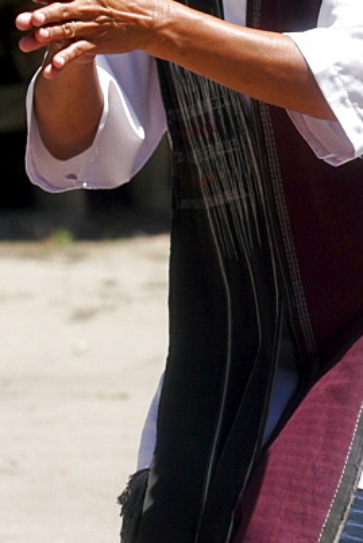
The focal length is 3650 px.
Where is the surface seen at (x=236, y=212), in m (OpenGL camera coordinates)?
(0.08, 0.08, -4.98)

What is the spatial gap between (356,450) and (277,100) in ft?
1.70

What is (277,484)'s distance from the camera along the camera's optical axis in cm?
478

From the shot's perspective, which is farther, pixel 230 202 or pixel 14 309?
pixel 14 309

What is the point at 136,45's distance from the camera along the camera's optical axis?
4365 mm

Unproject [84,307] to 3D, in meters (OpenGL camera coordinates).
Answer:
(-0.35, -0.13, -13.01)

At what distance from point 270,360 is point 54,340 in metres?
7.27

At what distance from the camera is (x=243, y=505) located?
4811 mm

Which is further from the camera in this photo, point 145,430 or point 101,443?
point 101,443

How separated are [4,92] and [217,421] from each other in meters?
11.3

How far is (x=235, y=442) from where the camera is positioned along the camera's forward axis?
16.1 feet

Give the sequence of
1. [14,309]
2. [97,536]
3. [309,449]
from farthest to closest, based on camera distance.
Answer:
[14,309] > [97,536] > [309,449]

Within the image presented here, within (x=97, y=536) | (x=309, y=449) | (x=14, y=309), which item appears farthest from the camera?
(x=14, y=309)

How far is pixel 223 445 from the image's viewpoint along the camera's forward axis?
4931 millimetres

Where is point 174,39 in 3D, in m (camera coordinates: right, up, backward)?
(-0.01, 0.28, -4.38)

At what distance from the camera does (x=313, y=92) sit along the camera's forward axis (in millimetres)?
4453

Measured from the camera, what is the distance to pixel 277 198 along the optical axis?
4.92 m

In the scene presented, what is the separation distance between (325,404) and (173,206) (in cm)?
51

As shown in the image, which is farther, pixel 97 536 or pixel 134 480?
pixel 97 536

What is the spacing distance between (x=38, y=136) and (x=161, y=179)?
11.7 meters

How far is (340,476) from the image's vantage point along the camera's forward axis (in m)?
4.70

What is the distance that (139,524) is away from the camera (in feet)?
16.5

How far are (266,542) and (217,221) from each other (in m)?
0.51
